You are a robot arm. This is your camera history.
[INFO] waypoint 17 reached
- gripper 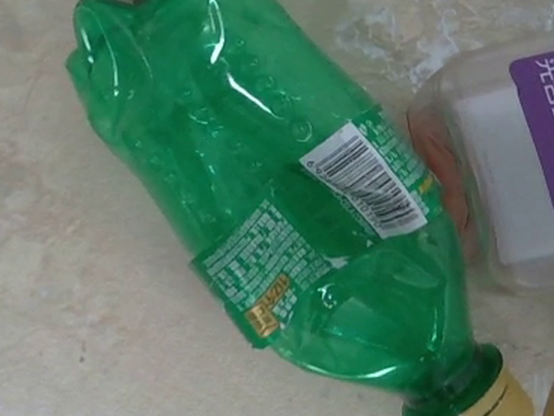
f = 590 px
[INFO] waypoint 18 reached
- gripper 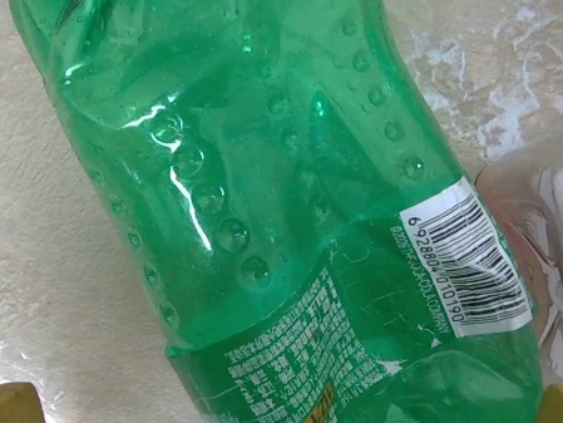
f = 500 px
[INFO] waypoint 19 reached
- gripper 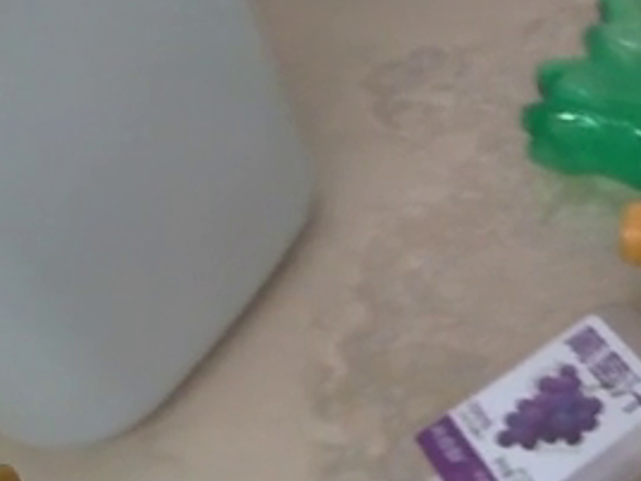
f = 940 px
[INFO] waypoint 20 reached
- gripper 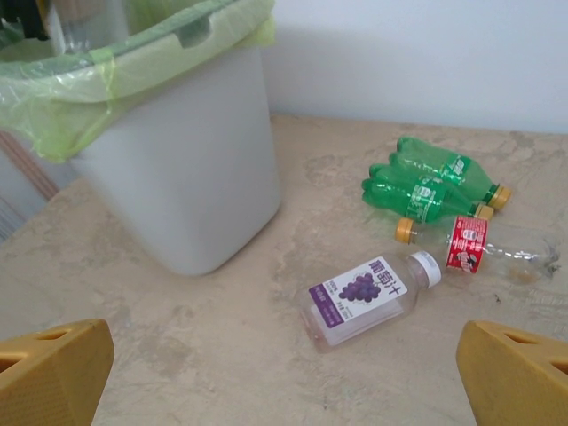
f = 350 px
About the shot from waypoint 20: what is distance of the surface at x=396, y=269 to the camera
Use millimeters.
The surface at x=396, y=269 sits about 379 mm away.
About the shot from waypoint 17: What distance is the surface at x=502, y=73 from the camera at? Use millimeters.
I'd say 157 mm.
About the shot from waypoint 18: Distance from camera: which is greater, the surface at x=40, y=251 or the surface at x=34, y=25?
That's the surface at x=40, y=251.
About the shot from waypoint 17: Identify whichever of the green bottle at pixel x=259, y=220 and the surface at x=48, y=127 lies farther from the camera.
Farther: the surface at x=48, y=127
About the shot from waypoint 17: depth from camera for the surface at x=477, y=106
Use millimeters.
Roughly 161 mm from the viewpoint.
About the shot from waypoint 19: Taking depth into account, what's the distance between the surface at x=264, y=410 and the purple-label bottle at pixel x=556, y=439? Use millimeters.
It comes to 153 mm.
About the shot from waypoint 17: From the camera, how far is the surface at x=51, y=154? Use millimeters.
The camera is 187 mm from the surface at x=51, y=154.
